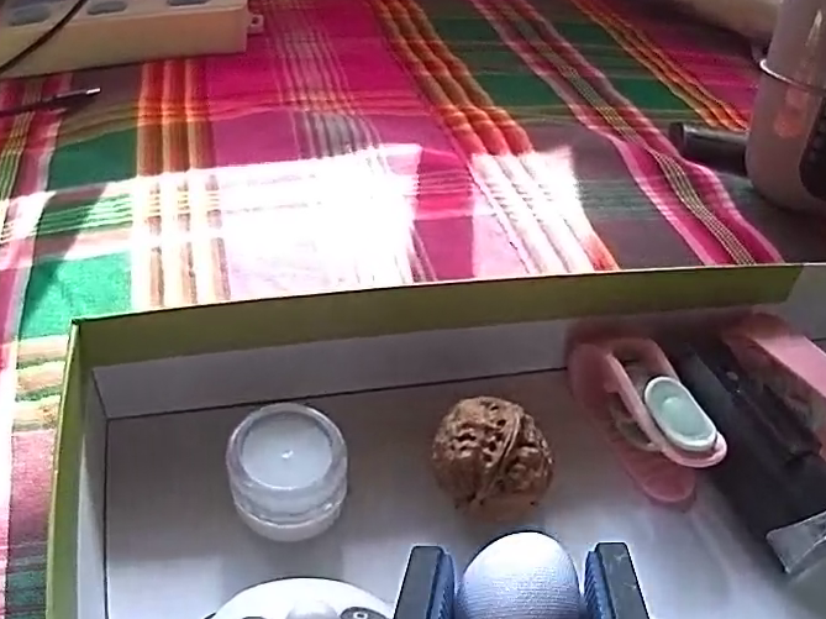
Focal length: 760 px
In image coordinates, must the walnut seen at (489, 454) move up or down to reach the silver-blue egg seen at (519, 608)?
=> down
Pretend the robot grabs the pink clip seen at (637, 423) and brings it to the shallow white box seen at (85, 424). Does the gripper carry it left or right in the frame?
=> left
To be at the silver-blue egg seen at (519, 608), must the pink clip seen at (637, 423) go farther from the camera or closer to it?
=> closer
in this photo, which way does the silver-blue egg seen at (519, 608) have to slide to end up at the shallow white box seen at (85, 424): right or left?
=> left
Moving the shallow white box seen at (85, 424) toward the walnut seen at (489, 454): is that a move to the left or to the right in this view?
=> right
